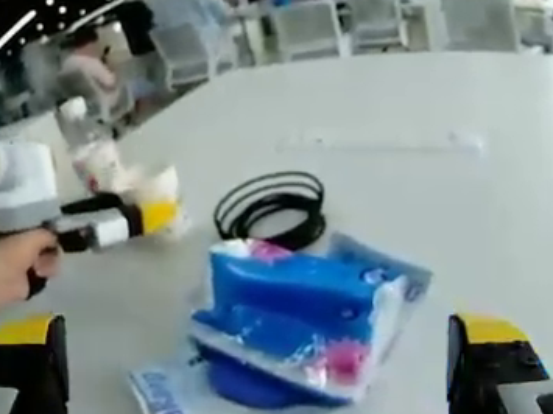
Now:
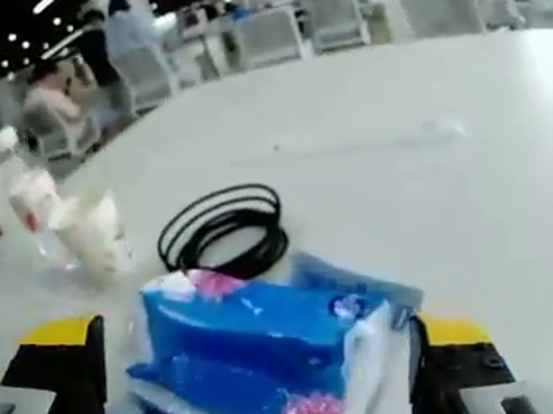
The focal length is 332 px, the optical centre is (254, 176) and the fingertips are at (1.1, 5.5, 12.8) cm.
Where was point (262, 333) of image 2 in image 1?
[308, 286]
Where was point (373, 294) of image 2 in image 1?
[394, 271]
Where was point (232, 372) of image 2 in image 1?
[280, 319]
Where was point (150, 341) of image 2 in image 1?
[213, 291]
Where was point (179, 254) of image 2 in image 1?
[231, 225]
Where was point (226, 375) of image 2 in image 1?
[275, 321]
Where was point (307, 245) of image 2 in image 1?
[345, 228]
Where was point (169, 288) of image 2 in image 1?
[230, 250]
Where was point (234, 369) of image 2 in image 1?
[282, 317]
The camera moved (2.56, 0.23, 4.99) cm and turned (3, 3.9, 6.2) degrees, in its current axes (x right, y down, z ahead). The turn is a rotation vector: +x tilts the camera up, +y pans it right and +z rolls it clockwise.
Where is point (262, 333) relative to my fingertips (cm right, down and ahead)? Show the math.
In image 1: (308, 286)
Lens distortion: too large to triangulate
Estimated depth ≈ 14.0 cm
Right of the camera ≈ 0.4 cm
Down from the camera ≈ 7.3 cm
From the fingertips = (right, down, depth) − fingertips = (0.4, 7.3, 14.0) − (1.1, 5.5, 12.8) = (-0.7, 1.8, 1.2) cm
Would the fingertips close on that exact spot? maybe
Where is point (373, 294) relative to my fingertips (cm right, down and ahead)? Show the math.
In image 1: (394, 271)
Lens distortion: too large to triangulate
Estimated depth ≈ 16.8 cm
Right of the camera ≈ 6.6 cm
Down from the camera ≈ 6.6 cm
From the fingertips = (right, down, depth) − fingertips = (6.6, 6.6, 16.8) − (1.1, 5.5, 12.8) = (5.5, 1.1, 4.0) cm
Would the fingertips close on that exact spot? no
